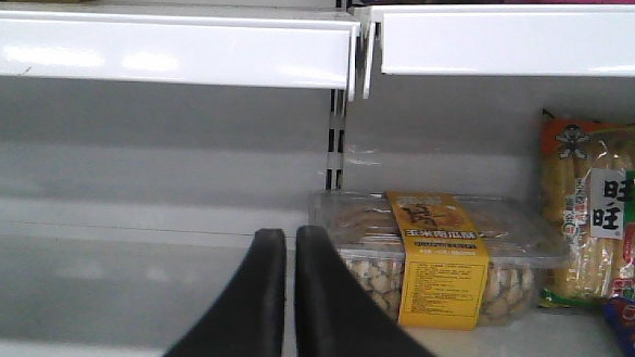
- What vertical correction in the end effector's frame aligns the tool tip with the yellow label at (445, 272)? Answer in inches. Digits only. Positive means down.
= +8.7
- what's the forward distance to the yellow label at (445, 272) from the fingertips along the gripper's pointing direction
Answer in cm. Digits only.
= 30.2
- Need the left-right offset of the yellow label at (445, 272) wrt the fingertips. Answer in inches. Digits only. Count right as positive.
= +5.6
